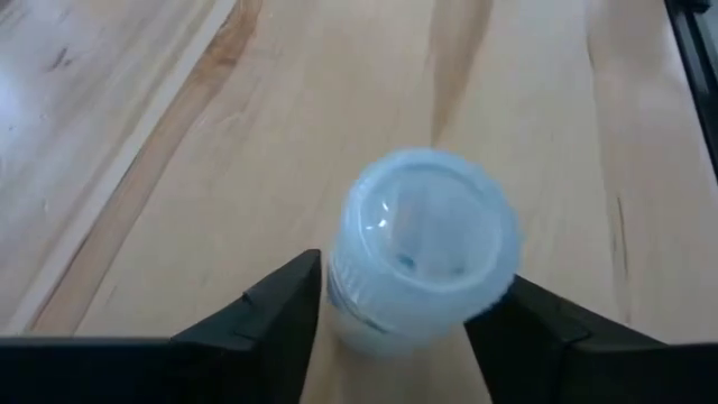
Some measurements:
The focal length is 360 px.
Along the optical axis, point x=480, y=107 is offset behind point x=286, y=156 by 2.3 cm.
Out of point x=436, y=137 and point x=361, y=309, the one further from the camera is point x=436, y=137.
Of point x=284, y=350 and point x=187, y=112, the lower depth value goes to point x=284, y=350.
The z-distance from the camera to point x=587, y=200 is 14.6 cm.
